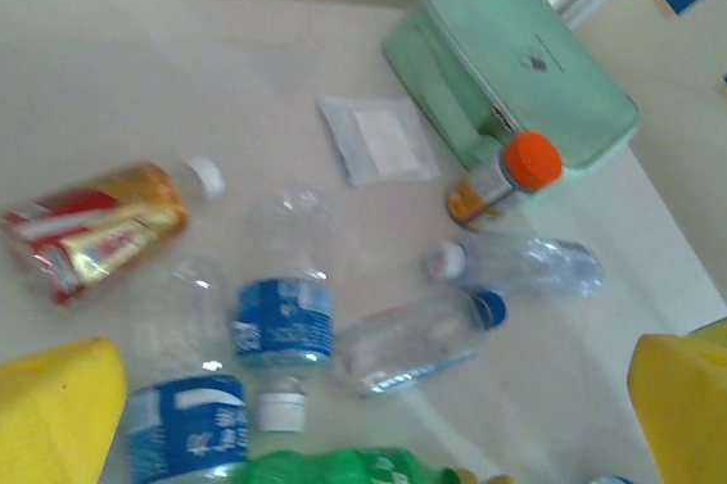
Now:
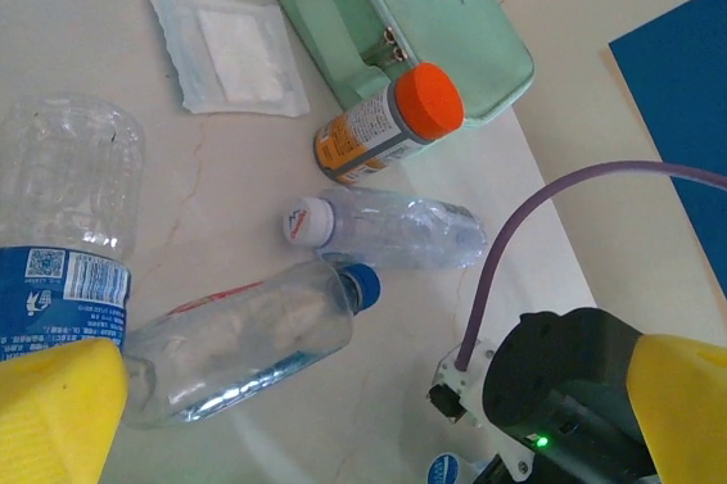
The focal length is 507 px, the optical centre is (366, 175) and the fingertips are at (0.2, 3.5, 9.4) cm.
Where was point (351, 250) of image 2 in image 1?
[482, 282]
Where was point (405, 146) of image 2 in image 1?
[517, 198]
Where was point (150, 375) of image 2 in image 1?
[347, 363]
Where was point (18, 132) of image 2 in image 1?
[263, 211]
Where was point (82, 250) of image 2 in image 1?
[307, 280]
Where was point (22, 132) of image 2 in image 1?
[265, 211]
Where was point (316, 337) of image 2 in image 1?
[457, 344]
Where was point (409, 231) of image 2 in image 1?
[529, 266]
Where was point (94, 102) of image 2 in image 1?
[302, 188]
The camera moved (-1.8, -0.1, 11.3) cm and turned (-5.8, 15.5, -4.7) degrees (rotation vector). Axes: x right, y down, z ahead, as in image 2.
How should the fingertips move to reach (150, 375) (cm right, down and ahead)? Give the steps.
Match in image 1: (347, 363)
Lens distortion: small
Without the rotation = (347, 363) rotated by (5.8, -15.5, 4.7) degrees = (194, 306)
Parallax in y = 306 - 375 = -69 px
Pixels from centre = 306 - 175 = 131 px
Depth = (focal length * move down - pixels from centre * move ahead) / parallax = (507 * (-0.1) - 131 * 11.3) / (-69) = (-50.7 - 1480.3) / (-69) = -1531 / (-69) = 22.2 cm
Right of the camera: about -9.6 cm
Down from the camera: about 8.9 cm
From the fingertips = (right, down, depth) - fingertips = (-9.6, 8.9, 22.2) - (0.2, 3.5, 9.4) = (-9.8, 5.4, 12.8) cm
Would closing now pinch that exact spot? no
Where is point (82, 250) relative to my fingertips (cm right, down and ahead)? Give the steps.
Match in image 1: (307, 280)
Lens distortion: small
Without the rotation = (307, 280) rotated by (5.8, -15.5, 4.7) degrees = (155, 222)
Parallax in x = 155 - 82 = 73 px
Pixels from centre = 155 - 366 = -211 px
Depth = (focal length * move right - pixels from centre * move ahead) / parallax = (507 * (-1.8) - (-211) * 11.3) / 73 = (-912.6 - (-2384.3)) / 73 = 1471.7 / 73 = 20.2 cm
Right of the camera = (x - centre x) * depth / focal length = (82 - 366) * 20.2 / 507 = -11.3 cm
Down from the camera = (y - centre y) * depth / focal length = (250 - 175) * 20.2 / 507 = 3.0 cm
From the fingertips = (right, down, depth) - fingertips = (-11.3, 3.0, 20.2) - (0.2, 3.5, 9.4) = (-11.5, -0.5, 10.8) cm
Would closing now pinch that exact spot? no
